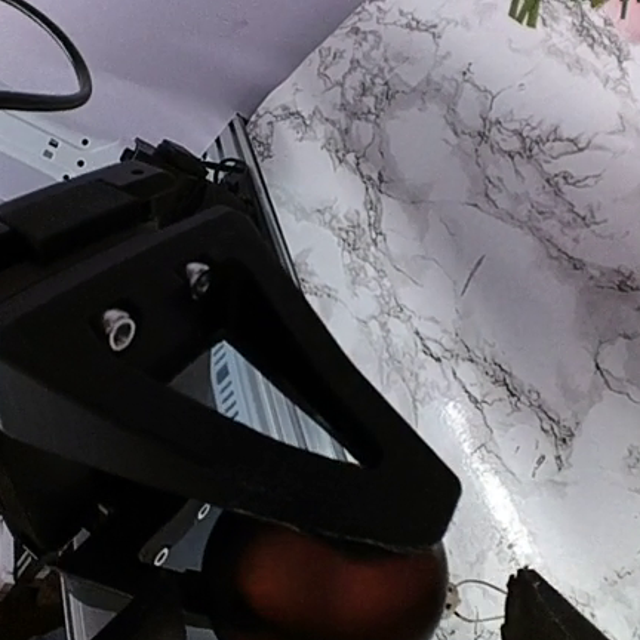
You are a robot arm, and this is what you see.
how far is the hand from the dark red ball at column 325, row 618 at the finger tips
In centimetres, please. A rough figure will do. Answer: about 2 cm
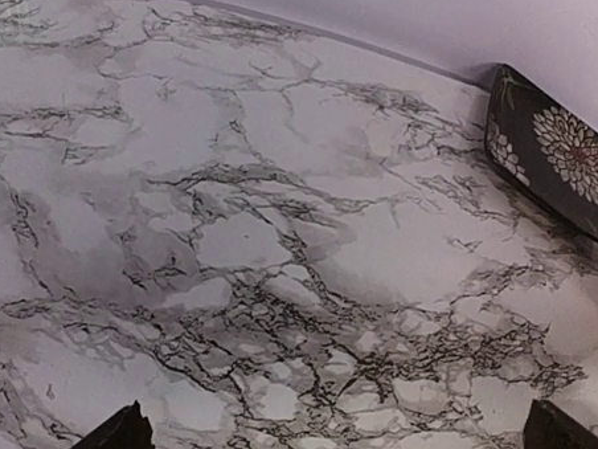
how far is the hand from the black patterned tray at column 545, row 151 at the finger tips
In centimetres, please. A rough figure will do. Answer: about 43 cm
